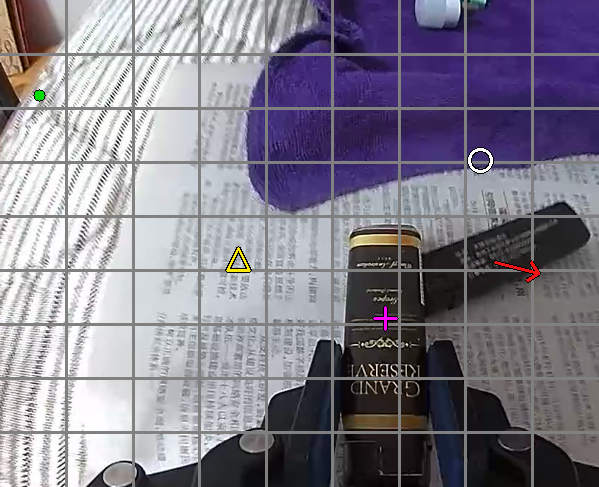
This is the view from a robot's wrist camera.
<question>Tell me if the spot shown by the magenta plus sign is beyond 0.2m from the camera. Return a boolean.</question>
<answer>false</answer>
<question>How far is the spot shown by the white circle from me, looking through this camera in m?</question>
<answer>0.176m</answer>
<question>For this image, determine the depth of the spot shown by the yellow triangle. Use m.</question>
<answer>0.161m</answer>
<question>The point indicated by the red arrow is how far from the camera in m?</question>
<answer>0.153m</answer>
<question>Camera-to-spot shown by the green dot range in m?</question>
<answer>0.227m</answer>
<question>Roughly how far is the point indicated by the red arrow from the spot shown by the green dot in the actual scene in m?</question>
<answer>0.277m</answer>
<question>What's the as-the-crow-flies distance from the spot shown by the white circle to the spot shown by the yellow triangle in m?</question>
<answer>0.107m</answer>
